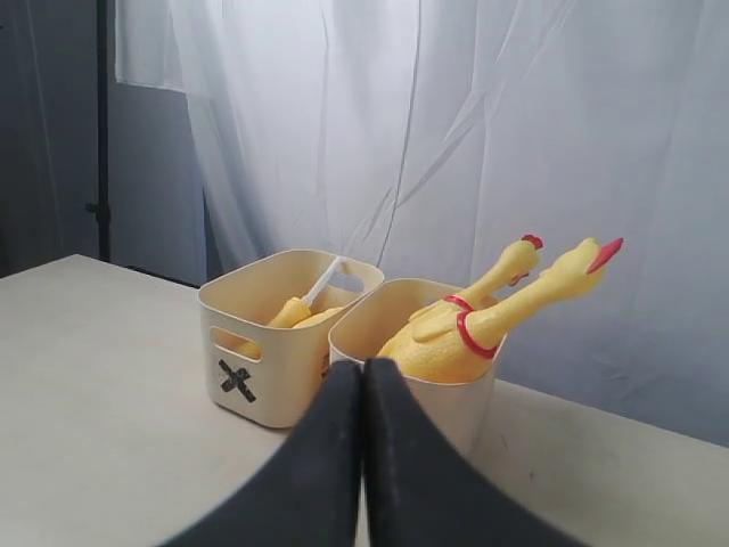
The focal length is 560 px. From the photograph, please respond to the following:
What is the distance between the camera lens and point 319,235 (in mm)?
1079

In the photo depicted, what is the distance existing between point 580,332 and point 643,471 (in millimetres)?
258

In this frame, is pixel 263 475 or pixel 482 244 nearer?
pixel 263 475

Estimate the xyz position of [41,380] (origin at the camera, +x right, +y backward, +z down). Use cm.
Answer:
(-42.9, -75.6, 17.3)

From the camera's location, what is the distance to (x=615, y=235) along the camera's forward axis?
0.815 m

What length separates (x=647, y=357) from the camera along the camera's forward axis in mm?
845

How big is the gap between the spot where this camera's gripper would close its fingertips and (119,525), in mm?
533

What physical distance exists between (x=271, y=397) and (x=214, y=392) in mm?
89

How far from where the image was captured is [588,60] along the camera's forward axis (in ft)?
2.501

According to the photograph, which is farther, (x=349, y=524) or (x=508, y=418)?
(x=508, y=418)

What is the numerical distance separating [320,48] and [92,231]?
2.341 ft

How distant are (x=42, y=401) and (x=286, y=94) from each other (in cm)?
62.5

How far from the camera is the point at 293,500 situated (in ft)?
0.224

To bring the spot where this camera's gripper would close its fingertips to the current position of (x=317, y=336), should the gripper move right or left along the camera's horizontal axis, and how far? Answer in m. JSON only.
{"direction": "left", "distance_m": 0.052}

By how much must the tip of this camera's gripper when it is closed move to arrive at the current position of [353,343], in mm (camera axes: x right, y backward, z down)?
(-11, -565, 82)

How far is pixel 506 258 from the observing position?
746 mm

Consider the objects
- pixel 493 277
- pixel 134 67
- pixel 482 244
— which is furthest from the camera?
pixel 134 67

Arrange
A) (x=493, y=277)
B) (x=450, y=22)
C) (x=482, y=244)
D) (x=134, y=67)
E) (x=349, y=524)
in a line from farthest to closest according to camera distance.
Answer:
(x=134, y=67) > (x=482, y=244) > (x=450, y=22) > (x=493, y=277) > (x=349, y=524)

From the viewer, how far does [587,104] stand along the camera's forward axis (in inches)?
30.66

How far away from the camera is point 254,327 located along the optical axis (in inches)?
24.93

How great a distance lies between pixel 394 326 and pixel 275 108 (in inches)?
19.49

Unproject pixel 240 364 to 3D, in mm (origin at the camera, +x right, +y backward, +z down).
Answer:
(-145, -667, 135)

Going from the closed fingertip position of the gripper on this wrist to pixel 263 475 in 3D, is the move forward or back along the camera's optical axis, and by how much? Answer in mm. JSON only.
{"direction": "back", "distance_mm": 45}

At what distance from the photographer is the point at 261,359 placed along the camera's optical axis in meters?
0.648

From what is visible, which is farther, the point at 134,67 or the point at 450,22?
the point at 134,67

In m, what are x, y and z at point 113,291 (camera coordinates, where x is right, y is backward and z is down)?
(-0.454, -1.027, 0.075)

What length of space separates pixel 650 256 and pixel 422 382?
44.9 cm
